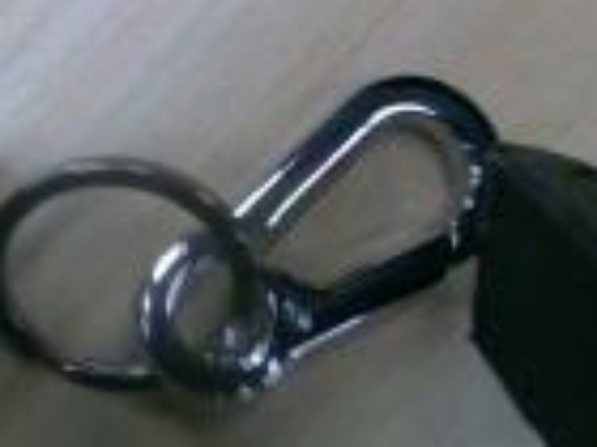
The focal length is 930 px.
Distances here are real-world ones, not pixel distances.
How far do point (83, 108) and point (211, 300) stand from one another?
0.03 metres

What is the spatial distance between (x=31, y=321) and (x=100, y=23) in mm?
37

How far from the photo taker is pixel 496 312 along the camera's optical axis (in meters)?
0.10

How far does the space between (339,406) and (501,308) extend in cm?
2.9

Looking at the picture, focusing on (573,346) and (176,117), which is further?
(176,117)

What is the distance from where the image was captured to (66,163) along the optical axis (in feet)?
0.35

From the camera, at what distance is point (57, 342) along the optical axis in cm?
10.8

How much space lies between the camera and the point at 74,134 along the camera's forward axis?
108 millimetres

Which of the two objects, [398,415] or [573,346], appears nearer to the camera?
[573,346]

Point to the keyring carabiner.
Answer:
(309, 261)

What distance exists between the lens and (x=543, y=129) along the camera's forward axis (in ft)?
0.40

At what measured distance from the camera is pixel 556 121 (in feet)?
0.40

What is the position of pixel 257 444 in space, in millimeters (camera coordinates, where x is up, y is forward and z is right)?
(-26, 113, -5)

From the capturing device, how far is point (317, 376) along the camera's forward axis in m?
0.12

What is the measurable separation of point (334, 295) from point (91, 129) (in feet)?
0.11

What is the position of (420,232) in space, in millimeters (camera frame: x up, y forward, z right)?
(-1, 105, 13)

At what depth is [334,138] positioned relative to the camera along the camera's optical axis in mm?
110

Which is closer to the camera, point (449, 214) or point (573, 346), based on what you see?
point (573, 346)
